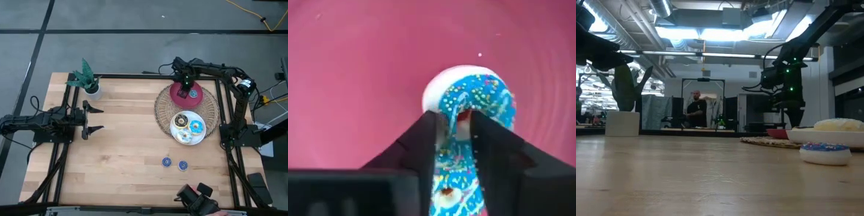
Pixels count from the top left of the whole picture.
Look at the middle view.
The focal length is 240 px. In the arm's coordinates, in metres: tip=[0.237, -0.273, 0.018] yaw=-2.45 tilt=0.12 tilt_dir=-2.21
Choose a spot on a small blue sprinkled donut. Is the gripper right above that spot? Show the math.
Small blue sprinkled donut: pixel (469, 114)
Spot straight below the gripper: (450, 127)
Gap right in the image ≈ 0.007 m
Gap up in the image ≈ 0.007 m
Image right, in the arm's axes = (cos(yaw), sin(yaw)) = (cos(-2.45), sin(-2.45)) = (-0.770, -0.638)
Image up, in the arm's axes = (-sin(yaw), cos(yaw)) = (0.638, -0.770)
Move = gap right · image right + gap up · image up = 0.007 · (-0.770, -0.638) + 0.007 · (0.638, -0.770) = (-0.001, -0.010) m
Goal = tip + move = (0.237, -0.273) + (-0.001, -0.010) = (0.236, -0.283) m
Length of the move = √((-0.001)² + (-0.010)²) = 0.010 m
Lined up (within 0.02 m)? 0.010 < 0.02, so yes
